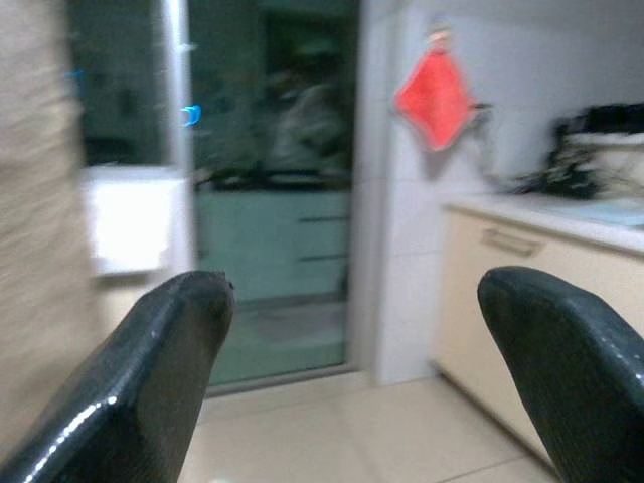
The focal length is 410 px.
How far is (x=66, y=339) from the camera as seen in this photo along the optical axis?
1.063 ft

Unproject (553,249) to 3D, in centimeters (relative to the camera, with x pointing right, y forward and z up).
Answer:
(57.0, 102.5, -1.2)

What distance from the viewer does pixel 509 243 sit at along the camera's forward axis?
3.738 ft

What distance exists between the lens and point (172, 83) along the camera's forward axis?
39.44 inches

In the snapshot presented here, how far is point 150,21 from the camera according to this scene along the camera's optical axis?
3.213 feet

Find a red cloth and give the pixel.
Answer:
(436, 93)

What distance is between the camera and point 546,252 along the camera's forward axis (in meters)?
1.042

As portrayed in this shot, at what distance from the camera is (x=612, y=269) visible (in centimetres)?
91.0

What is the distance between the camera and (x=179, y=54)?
1.004 metres

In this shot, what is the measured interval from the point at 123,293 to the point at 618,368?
0.689 m

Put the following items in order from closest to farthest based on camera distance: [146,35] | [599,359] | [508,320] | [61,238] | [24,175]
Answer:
[599,359], [508,320], [24,175], [61,238], [146,35]

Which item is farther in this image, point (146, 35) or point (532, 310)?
point (146, 35)

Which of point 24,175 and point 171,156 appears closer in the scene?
point 24,175

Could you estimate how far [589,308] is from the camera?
68 millimetres

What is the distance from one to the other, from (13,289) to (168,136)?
34.19 inches

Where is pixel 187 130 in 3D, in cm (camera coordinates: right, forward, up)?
(-35.6, 105.5, 29.3)

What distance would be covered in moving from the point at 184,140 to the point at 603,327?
3.580 ft

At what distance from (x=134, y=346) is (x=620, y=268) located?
107.3 centimetres
